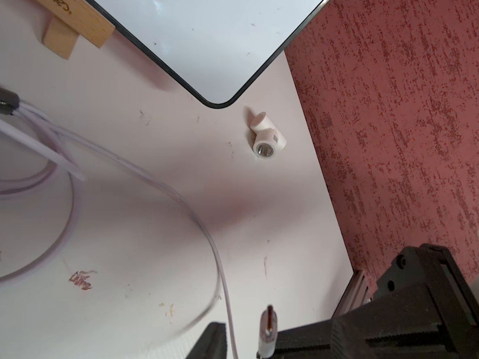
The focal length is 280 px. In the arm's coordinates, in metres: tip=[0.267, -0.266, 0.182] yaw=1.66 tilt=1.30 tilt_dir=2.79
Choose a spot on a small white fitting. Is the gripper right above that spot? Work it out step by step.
Small white fitting: at (265, 140)
Going straight down, the gripper lands at: (49, 352)
Error right in the image ~ 0.177 m
Error up in the image ~ 0.280 m
Image right, in the arm's axes = (cos(yaw), sin(yaw)) = (cos(1.66), sin(1.66)) = (-0.089, 0.996)
Image up, in the arm's axes = (-sin(yaw), cos(yaw)) = (-0.996, -0.089)
Move = error right * image right + error up * image up = 0.177 * (-0.089, 0.996) + 0.280 * (-0.996, -0.089) = (-0.295, 0.151) m
Goal = tip + move = (0.267, -0.266) + (-0.295, 0.151) = (-0.028, -0.115) m
Distance to move = sqrt((-0.295)**2 + 0.151**2) = 0.331 m
Lined up (within 0.02 m)? 0.331 >= 0.02, so no
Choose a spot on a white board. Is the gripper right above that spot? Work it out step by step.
White board: at (208, 0)
Going straight down, the gripper lands at: (49, 352)
Error right in the image ~ -0.025 m (as if seen from straight overhead; perspective puts the point's pixel right of the landing spot)
Error up in the image ~ 0.242 m
Image right, in the arm's axes = (cos(yaw), sin(yaw)) = (cos(1.66), sin(1.66)) = (-0.089, 0.996)
Image up, in the arm's axes = (-sin(yaw), cos(yaw)) = (-0.996, -0.089)
Move = error right * image right + error up * image up = -0.025 * (-0.089, 0.996) + 0.242 * (-0.996, -0.089) = (-0.239, -0.046) m
Goal = tip + move = (0.267, -0.266) + (-0.239, -0.046) = (0.028, -0.312) m
Distance to move = sqrt((-0.239)**2 + (-0.046)**2) = 0.243 m
Lined up (within 0.02 m)? 0.243 >= 0.02, so no
